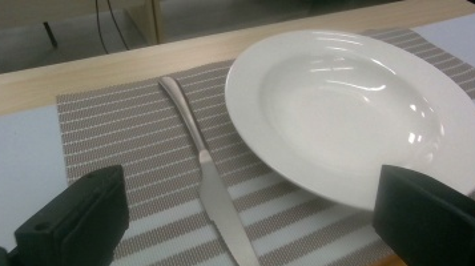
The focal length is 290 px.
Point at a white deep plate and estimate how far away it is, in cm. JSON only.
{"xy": [355, 113], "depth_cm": 27.1}
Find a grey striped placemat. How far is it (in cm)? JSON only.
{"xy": [140, 180], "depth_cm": 22.0}
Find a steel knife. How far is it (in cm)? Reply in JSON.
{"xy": [220, 200], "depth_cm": 21.2}
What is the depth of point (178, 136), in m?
0.250
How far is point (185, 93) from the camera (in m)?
0.284
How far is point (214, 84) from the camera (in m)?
0.294
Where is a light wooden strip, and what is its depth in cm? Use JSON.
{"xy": [20, 85], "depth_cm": 31.0}
